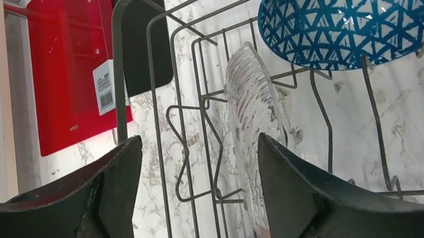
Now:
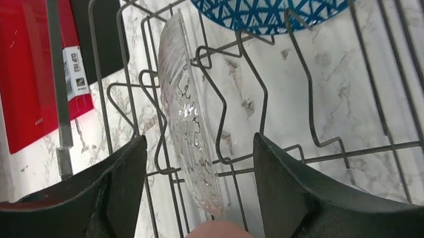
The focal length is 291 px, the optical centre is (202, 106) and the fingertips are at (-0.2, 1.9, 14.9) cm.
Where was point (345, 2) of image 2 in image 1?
[412, 48]
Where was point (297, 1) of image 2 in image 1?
[359, 40]
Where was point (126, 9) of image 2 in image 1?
[181, 30]
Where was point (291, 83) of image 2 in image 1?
[344, 115]
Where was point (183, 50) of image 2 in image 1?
[259, 80]
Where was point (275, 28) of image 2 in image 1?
[335, 64]
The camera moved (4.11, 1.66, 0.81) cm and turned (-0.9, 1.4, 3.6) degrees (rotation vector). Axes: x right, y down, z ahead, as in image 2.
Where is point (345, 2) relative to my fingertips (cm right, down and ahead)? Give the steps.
Same point in image 1: (412, 48)
Lens distortion: small
With the camera's turn undone = (412, 48) rotated by (0.9, -1.4, -3.6) degrees = (398, 32)
Parallax in x = 398 - 345 = 53 px
Pixels from centre = 398 - 202 = 196 px
Depth = (focal length · move right - pixels from centre · move ahead) / parallax = (291 · 4.11 - 196 · 0.81) / 53 = (1196.01 - 158.76) / 53 = 1037.25 / 53 = 19.6 cm
Right of the camera ≈ 9.8 cm
Down from the camera ≈ -7.1 cm
Offset = (right, down, depth) - fingertips = (9.8, -7.1, 19.6) - (-0.2, 1.9, 14.9) = (10.0, -9.0, 4.7) cm
Is that point where the fingertips would close? no
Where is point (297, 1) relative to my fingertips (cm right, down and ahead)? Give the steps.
Same point in image 1: (359, 40)
Lens distortion: small
With the camera's turn undone = (359, 40) rotated by (0.9, -1.4, -3.6) degrees = (346, 27)
Parallax in x = 346 - 297 = 49 px
Pixels from centre = 346 - 202 = 144 px
Depth = (focal length · move right - pixels from centre · move ahead) / parallax = (291 · 4.11 - 144 · 0.81) / 49 = (1196.01 - 116.64) / 49 = 1079.37 / 49 = 22.0 cm
Right of the camera = (x - centre x) · depth / focal length = (297 - 202) · 22.0 / 291 = 7.2 cm
Down from the camera = (y - centre y) · depth / focal length = (1 - 106) · 22.0 / 291 = -7.9 cm
Offset = (right, down, depth) - fingertips = (7.2, -7.9, 22.0) - (-0.2, 1.9, 14.9) = (7.4, -9.8, 7.1) cm
Is that point where the fingertips would close? no
